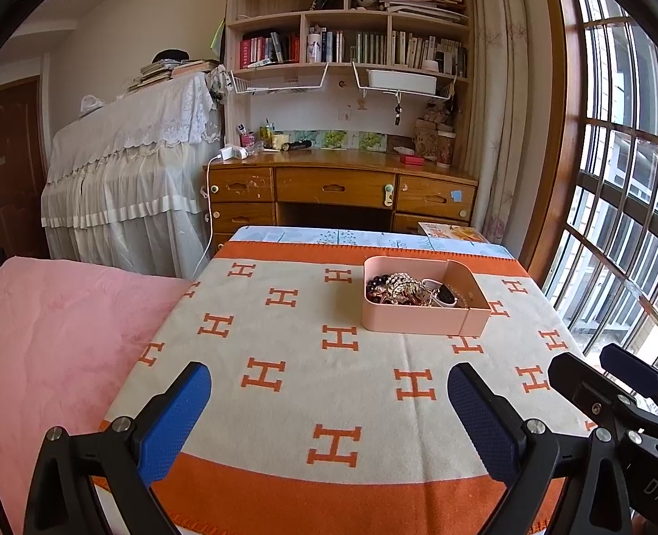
Judging by eye, the surface at column 231, row 87 is 43.2 in from the camera.
Seen from the camera, the surface at column 481, row 70 lies at a depth of 32.0 in.
From the camera's viewpoint, the farther of the surface at column 503, row 136 and the surface at column 291, row 57 is the surface at column 291, row 57.
